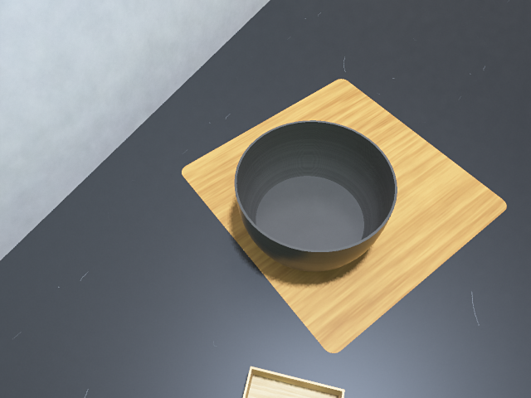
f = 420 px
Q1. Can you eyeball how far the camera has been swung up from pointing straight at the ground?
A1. 33°

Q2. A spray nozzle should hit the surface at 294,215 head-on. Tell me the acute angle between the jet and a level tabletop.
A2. 90°

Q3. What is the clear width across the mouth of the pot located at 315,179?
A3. 0.18 m

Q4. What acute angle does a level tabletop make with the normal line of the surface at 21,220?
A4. 0°

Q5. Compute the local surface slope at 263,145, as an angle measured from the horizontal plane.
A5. 88°

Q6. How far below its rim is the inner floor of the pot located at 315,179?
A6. 0.09 m

